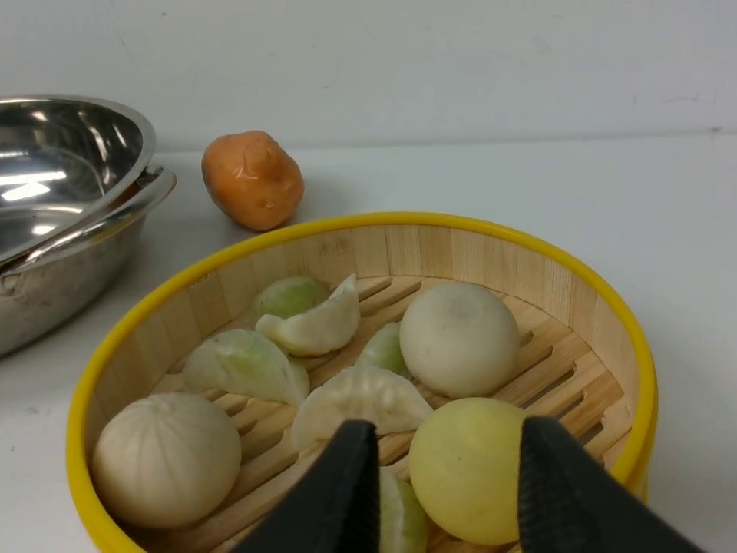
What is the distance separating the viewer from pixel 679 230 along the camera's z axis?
0.432 metres

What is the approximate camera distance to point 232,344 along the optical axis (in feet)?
1.025

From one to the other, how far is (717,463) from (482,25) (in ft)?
1.175

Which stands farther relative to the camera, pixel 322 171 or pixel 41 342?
pixel 322 171

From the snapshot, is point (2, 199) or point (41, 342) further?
point (2, 199)

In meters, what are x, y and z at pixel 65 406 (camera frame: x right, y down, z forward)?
(-0.154, 0.067, 0.371)

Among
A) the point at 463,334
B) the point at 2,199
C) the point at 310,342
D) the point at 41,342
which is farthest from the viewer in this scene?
the point at 2,199

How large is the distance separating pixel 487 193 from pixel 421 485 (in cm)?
30.7

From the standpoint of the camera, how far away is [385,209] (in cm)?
49.9

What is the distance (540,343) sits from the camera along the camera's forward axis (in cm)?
32.2

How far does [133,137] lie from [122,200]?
0.315 ft

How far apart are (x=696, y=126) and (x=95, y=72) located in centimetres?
48.4

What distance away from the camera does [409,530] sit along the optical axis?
228mm

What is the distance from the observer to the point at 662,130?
0.542 m

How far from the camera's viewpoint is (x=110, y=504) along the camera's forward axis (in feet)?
0.817

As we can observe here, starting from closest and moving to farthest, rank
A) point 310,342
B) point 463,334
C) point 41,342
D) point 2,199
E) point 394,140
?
point 463,334 < point 310,342 < point 41,342 < point 2,199 < point 394,140

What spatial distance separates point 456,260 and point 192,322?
0.447 ft

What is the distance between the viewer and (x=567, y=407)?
0.963 feet

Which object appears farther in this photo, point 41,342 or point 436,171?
point 436,171

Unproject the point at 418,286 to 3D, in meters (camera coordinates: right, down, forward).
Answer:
(0.027, 0.005, 0.373)

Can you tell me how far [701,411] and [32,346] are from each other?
36.0cm

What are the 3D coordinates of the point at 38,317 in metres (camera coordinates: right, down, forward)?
(-0.170, 0.022, 0.378)

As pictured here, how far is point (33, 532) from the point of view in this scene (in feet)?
1.009
